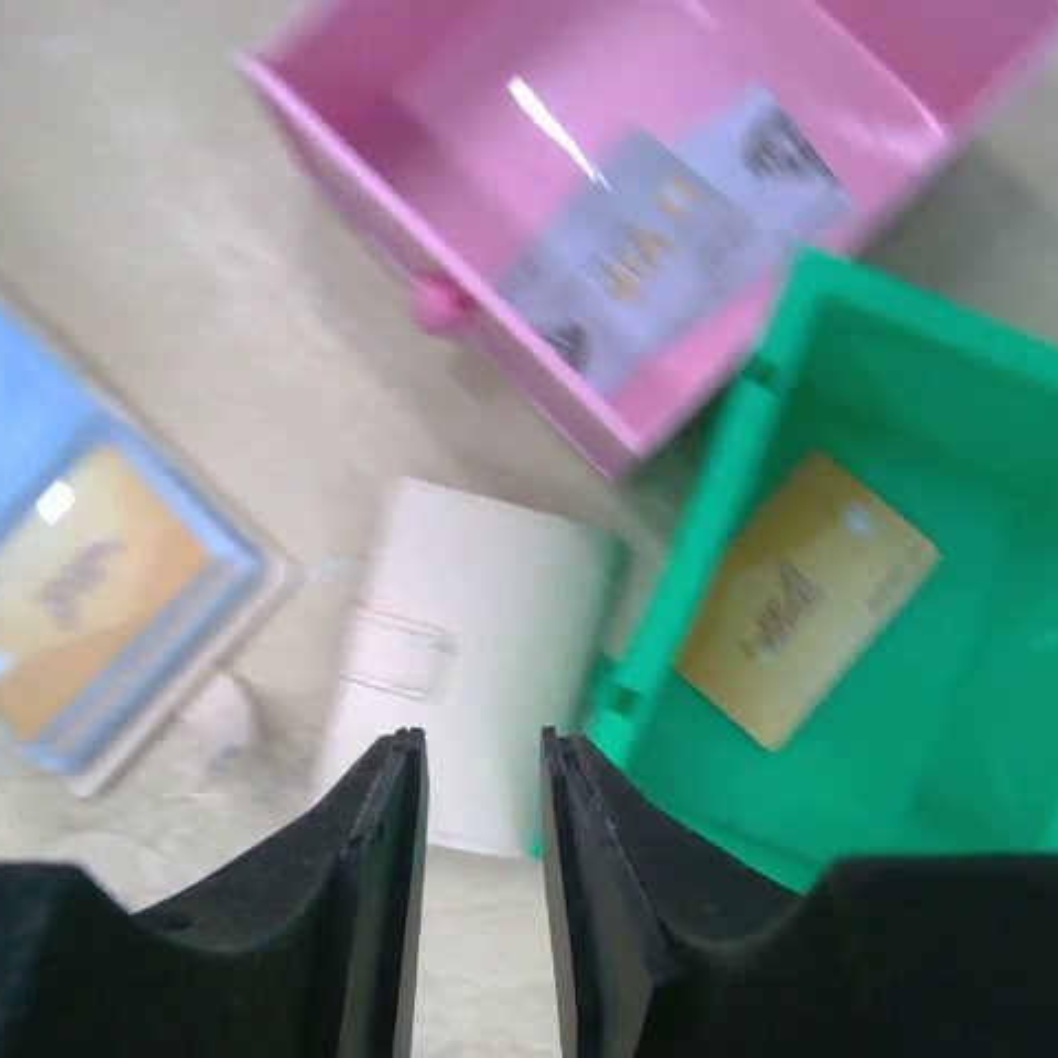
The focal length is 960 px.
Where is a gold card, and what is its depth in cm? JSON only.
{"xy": [827, 563], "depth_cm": 31.2}
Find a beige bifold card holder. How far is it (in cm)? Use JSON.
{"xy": [16, 512], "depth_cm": 30.9}
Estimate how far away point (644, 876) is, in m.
0.084
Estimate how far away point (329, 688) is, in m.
0.318
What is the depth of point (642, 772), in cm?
31.1
